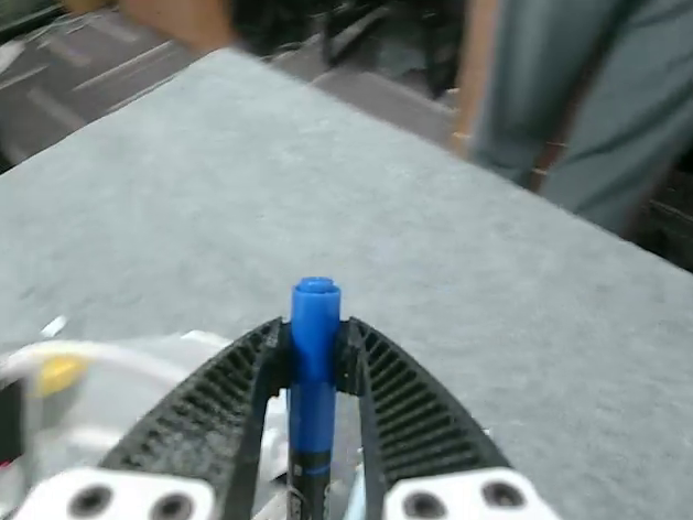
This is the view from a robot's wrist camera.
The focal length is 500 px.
- Compare the depth of the surface at (101, 88) and the surface at (198, 502). Which is farther? Tell me briefly.
- My answer is the surface at (101, 88).
- The surface at (566, 479) is how far from the camera? No need to be exact. Tell me briefly.
- Around 36 cm.
- How far does the camera sit from the surface at (607, 483)? No need to be exact. Tell me briefly.
- Estimated at 36 cm.
- How far does the surface at (466, 442) lie from the point of view of this shot? No need to be exact. Tell me briefly.
- That's 9 cm.
- I want to know how far the surface at (573, 440) is from the camera. No need to be exact. Tell me briefly.
- Approximately 38 cm.
- How far apart, point to point, are the surface at (573, 440) and the surface at (337, 128)? No need to be exact. Tell me briefly.
- Estimated: 40 cm.
- What's the camera's distance to the surface at (337, 128)? No need to be exact. Tell me briefly.
- Estimated at 58 cm.
- Please compute the straight-line distance between the surface at (566, 479) and the surface at (607, 483). No need to be exact. Tell me briefly.
- It comes to 3 cm.
